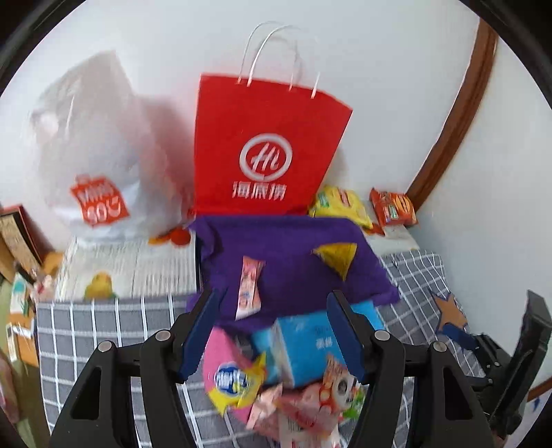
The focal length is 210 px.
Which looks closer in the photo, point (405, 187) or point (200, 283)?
point (200, 283)

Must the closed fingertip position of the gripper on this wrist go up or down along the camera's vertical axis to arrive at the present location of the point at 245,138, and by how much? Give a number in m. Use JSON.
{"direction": "up", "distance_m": 0.184}

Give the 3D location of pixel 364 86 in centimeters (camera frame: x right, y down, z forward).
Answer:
(19.7, -32.8, 33.3)

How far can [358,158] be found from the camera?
0.491 m

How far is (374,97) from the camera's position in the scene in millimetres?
356

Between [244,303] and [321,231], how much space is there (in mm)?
247

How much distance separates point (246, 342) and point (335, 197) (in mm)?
379

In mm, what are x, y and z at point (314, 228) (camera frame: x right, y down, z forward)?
(90, -23, 442)

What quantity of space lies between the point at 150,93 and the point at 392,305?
1.961ft

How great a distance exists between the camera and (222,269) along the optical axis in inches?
13.27

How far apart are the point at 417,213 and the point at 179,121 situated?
77.9cm

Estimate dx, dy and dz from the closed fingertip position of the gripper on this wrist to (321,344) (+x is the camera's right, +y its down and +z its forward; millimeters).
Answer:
(60, 90, 96)

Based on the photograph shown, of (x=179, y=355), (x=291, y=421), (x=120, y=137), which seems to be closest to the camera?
(x=179, y=355)

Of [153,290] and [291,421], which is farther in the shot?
[153,290]

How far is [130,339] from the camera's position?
0.714 ft

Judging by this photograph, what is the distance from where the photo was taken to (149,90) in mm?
252

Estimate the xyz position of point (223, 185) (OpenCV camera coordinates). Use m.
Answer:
(-0.082, -0.091, 0.343)

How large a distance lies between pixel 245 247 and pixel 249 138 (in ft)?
0.620

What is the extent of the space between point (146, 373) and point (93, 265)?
354 mm

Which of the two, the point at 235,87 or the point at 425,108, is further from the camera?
the point at 425,108

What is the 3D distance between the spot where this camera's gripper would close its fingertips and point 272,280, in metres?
0.218

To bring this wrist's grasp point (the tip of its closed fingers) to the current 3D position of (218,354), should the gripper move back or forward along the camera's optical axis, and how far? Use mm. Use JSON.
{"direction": "forward", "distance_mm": 63}

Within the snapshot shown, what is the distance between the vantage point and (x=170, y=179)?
321 millimetres

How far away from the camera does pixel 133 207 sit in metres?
0.269

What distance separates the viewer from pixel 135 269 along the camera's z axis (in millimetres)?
298

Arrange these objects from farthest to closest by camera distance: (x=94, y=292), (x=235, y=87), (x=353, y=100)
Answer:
1. (x=353, y=100)
2. (x=94, y=292)
3. (x=235, y=87)

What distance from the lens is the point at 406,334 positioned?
1.029 feet
